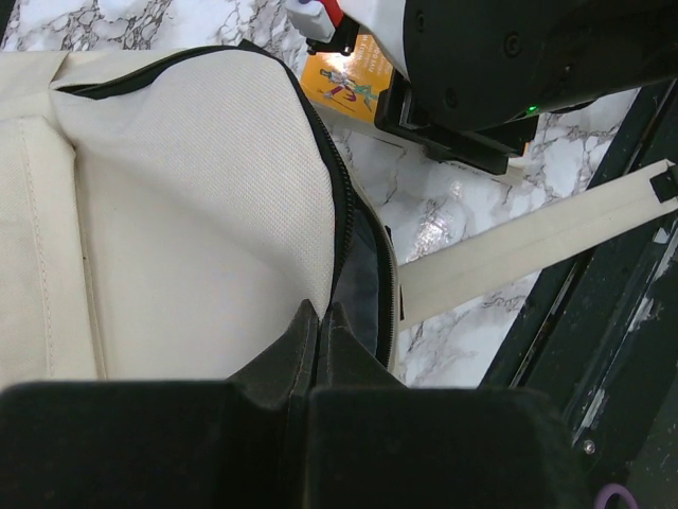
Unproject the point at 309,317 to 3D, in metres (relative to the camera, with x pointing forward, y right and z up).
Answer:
(0.126, -0.010, -0.018)

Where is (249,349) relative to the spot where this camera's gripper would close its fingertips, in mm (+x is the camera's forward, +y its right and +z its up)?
(48, -38, -24)

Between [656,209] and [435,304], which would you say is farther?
[656,209]

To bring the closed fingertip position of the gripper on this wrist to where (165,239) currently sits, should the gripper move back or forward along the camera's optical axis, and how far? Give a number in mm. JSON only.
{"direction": "forward", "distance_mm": 67}

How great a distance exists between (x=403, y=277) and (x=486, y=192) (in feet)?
0.348

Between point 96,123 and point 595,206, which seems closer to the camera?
point 96,123

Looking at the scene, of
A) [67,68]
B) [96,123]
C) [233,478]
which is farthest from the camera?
[67,68]

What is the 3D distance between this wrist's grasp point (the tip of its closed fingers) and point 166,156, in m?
0.086

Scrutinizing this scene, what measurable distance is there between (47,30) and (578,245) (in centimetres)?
45.7

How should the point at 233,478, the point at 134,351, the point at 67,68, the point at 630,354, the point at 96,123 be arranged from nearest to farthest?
the point at 233,478 → the point at 96,123 → the point at 134,351 → the point at 67,68 → the point at 630,354

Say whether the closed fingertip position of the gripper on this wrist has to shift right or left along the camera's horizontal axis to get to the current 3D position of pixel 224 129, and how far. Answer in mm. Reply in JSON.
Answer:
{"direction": "left", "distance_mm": 35}

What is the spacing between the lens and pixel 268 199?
0.433 feet

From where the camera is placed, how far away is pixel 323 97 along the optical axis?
31.5 cm

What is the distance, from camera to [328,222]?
0.416 ft

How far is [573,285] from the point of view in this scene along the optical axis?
1.197 feet

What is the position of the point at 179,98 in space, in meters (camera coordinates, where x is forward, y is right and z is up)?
(0.160, -0.063, 0.063)

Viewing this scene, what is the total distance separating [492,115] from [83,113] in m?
0.209

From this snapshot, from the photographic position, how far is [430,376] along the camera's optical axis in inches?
13.10

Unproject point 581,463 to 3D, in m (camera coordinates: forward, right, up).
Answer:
(0.346, 0.202, -0.172)

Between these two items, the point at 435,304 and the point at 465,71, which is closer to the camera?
the point at 465,71

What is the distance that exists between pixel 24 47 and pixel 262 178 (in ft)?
0.952

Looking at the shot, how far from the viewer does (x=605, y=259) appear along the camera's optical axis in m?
0.371

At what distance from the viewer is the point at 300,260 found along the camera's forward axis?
0.127 meters

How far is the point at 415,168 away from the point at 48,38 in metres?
0.293

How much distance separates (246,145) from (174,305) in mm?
118

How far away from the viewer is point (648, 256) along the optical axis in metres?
0.378

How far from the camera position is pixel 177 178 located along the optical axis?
15.9cm
